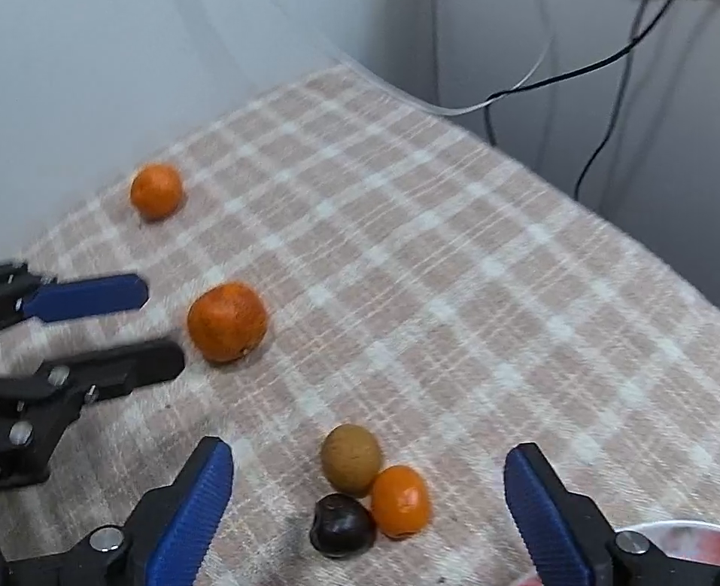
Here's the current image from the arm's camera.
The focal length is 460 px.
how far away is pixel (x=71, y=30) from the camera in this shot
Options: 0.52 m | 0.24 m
0.24 m
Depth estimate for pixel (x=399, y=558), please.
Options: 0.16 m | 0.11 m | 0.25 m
0.16 m
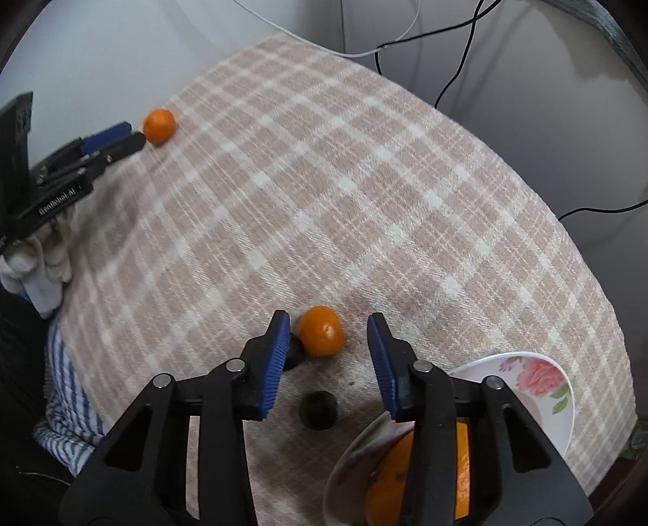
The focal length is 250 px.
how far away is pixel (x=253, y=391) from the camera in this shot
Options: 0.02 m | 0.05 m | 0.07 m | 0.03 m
0.07 m
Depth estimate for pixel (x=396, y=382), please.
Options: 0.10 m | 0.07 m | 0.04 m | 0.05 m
0.07 m
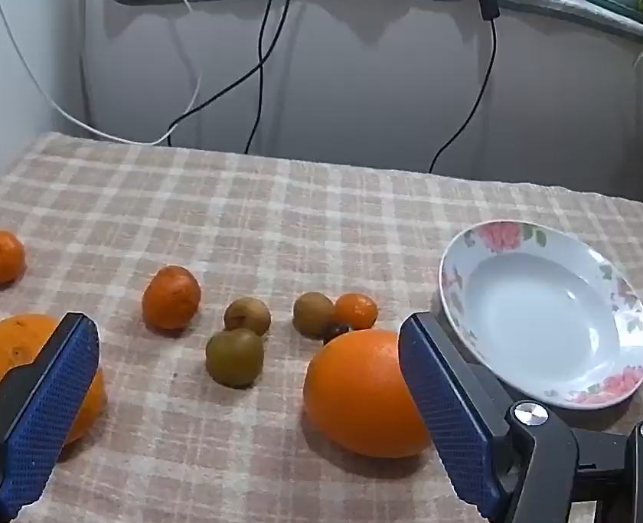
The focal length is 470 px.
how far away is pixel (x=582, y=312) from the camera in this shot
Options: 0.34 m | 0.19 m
0.34 m
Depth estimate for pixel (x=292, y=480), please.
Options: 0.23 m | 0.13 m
0.23 m
